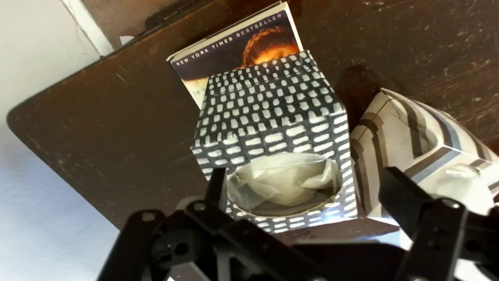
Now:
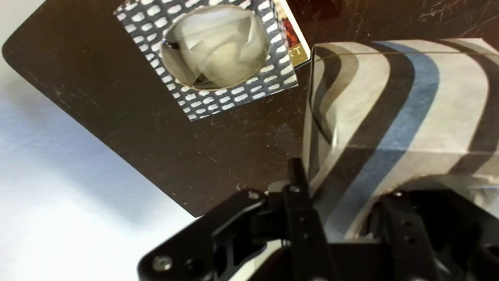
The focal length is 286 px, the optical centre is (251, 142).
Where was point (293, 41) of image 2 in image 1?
hidden
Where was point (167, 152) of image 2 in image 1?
hidden
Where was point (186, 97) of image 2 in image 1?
hidden
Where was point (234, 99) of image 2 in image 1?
[290, 225]
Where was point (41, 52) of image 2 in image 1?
[52, 122]
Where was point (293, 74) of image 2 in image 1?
[355, 209]
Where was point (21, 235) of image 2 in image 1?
out of view
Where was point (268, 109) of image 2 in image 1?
hidden
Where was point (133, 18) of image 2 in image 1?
[209, 153]
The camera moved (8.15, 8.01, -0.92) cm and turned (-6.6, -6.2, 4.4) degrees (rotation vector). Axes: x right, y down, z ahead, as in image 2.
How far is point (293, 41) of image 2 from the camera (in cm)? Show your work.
Same point in image 1: hidden, so can't triangulate
Depth by eye ≈ 35.9 cm
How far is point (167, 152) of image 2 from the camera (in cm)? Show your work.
Same point in image 1: hidden, so can't triangulate
Depth by eye ≈ 55.8 cm
